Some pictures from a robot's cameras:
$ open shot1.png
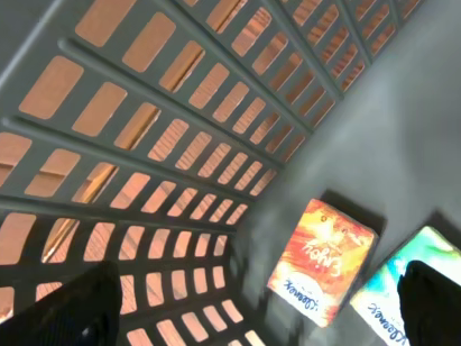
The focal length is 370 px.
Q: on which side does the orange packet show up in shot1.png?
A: Right.
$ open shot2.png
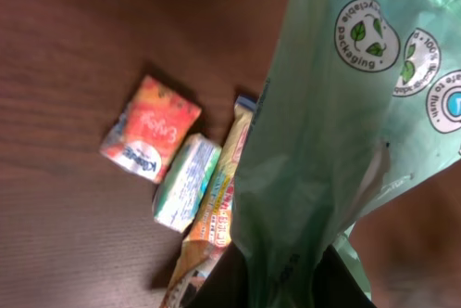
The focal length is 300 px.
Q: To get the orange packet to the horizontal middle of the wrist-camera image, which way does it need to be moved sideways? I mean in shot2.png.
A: Right.
